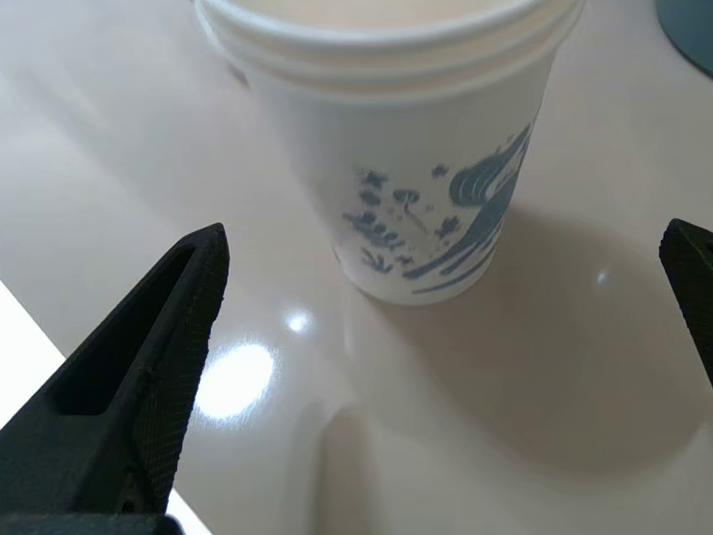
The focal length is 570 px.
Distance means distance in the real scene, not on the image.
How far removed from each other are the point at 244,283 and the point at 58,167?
10.8 centimetres

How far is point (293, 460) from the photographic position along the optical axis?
165 millimetres

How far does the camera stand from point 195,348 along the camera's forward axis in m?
0.107

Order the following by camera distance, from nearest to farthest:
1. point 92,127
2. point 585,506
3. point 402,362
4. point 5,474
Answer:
point 5,474 → point 585,506 → point 402,362 → point 92,127

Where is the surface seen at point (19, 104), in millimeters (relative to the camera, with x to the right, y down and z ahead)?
(-155, -75, 277)

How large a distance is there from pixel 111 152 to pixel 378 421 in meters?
0.165

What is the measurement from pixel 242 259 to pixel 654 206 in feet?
0.476

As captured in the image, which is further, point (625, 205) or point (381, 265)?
point (625, 205)

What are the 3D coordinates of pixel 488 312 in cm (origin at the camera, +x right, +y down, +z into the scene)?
(4.2, 1.4, 18.0)

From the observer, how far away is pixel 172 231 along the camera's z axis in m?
0.219

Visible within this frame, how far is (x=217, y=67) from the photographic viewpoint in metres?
0.271

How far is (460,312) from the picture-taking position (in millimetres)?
182

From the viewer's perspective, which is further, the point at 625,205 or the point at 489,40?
the point at 625,205

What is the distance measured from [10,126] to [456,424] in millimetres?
238

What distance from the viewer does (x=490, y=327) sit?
17.7 centimetres

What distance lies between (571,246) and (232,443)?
0.406ft

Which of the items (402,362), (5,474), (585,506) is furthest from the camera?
(402,362)

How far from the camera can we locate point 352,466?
161mm

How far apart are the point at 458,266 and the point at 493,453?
0.053 metres

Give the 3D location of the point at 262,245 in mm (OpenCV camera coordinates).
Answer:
(-33, -8, 209)

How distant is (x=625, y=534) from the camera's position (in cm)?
14.0

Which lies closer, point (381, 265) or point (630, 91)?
point (381, 265)

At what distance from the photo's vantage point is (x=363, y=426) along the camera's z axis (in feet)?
0.547
